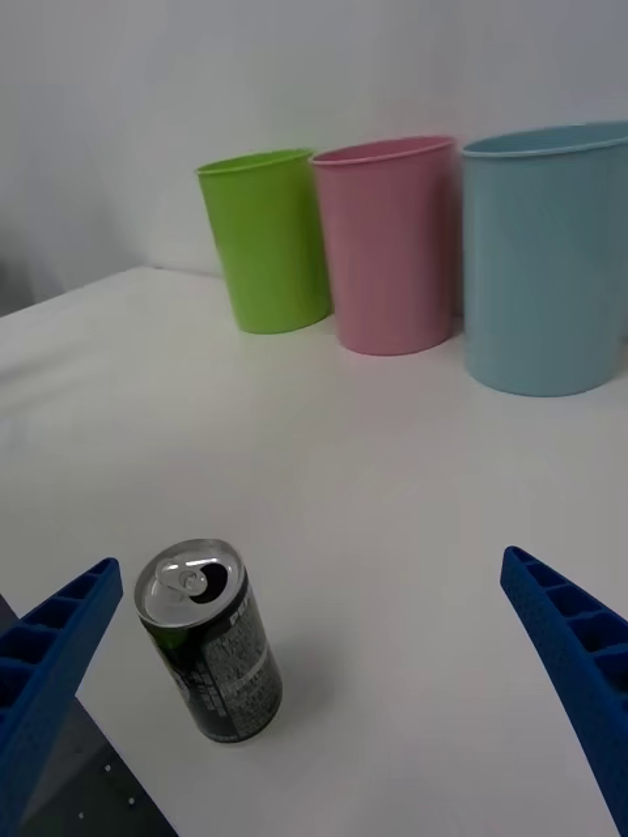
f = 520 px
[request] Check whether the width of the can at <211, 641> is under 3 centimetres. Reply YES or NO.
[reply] NO.
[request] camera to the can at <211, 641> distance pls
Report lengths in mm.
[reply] I'd say 231 millimetres.
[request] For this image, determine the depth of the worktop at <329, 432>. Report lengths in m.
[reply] Approximately 0.510 metres.
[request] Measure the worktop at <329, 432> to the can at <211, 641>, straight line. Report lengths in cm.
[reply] I'd say 30.0 centimetres.
